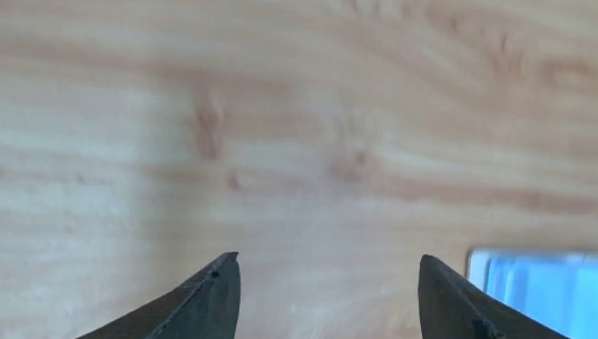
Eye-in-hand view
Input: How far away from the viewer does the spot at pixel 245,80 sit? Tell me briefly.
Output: Looks like 27.2 centimeters.
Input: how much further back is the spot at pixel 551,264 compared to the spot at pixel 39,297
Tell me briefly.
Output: About 8.3 centimeters further away.
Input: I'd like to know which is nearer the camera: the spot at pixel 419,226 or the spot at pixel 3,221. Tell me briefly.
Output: the spot at pixel 3,221
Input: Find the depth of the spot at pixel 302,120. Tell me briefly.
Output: 28.2 centimeters or so.
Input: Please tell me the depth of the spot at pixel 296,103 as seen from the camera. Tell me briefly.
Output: About 28.1 centimeters.
